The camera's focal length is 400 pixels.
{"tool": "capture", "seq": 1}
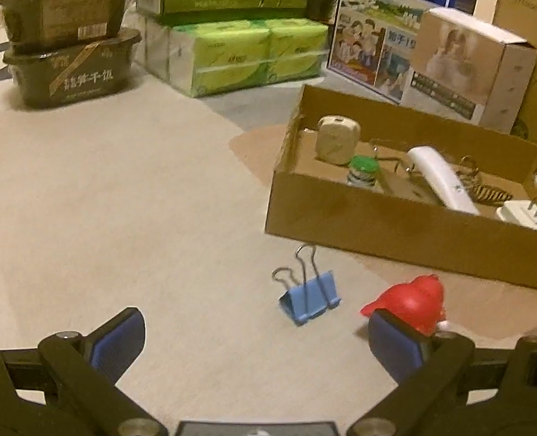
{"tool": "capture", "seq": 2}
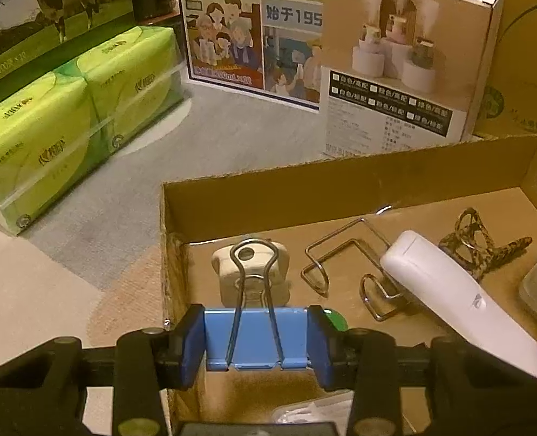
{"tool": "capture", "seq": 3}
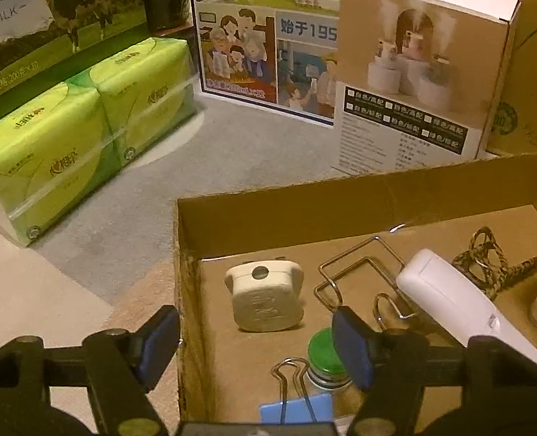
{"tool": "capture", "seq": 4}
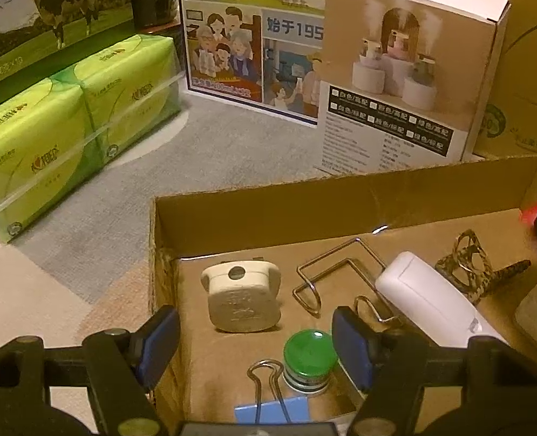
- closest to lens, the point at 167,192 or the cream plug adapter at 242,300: The cream plug adapter at 242,300.
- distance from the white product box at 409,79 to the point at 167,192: 227 millimetres.
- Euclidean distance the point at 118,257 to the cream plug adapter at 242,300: 125 millimetres.
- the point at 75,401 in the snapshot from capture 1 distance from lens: 67 millimetres.
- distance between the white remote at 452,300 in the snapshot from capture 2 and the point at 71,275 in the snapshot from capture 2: 271 millimetres.
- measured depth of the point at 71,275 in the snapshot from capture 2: 284 millimetres.
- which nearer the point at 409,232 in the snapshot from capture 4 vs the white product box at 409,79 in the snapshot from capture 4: The white product box at 409,79 in the snapshot from capture 4.
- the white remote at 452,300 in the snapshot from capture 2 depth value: 222 millimetres.
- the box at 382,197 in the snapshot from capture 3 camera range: 290 millimetres.
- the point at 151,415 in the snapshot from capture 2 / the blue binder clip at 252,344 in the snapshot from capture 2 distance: 75 millimetres.
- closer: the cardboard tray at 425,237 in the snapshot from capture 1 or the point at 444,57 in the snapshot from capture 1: The cardboard tray at 425,237 in the snapshot from capture 1.
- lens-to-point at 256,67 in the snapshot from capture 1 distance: 576 millimetres.
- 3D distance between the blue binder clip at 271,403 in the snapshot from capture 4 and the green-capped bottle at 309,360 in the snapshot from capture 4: 31 millimetres.
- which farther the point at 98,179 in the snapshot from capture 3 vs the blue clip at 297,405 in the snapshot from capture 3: The point at 98,179 in the snapshot from capture 3.
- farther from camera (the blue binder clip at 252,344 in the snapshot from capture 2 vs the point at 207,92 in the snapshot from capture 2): The point at 207,92 in the snapshot from capture 2.
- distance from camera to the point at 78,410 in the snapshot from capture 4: 206 millimetres.
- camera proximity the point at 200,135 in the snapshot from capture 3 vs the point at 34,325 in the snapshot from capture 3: The point at 34,325 in the snapshot from capture 3.
